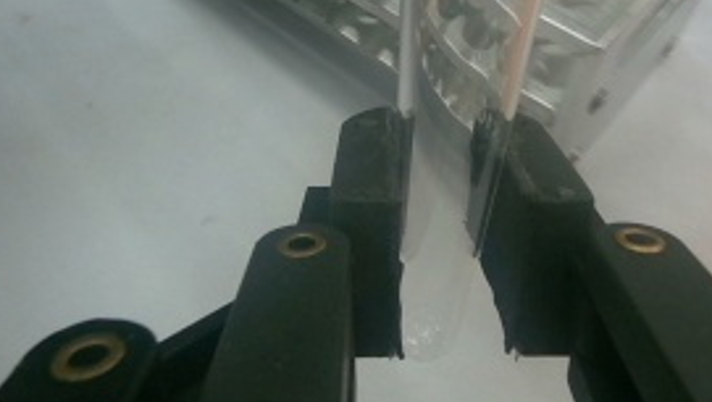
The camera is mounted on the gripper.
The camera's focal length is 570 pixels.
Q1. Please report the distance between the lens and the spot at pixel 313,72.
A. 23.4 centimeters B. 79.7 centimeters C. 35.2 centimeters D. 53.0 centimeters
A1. A.

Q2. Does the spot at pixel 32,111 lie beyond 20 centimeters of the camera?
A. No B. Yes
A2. B.

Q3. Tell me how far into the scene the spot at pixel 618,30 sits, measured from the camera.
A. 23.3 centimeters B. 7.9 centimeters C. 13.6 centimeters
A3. C.

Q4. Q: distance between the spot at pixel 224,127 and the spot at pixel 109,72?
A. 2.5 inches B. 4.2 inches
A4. A.

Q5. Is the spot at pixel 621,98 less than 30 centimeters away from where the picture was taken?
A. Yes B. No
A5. A.

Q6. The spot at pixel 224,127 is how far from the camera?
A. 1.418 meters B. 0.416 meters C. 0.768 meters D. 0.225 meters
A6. D.

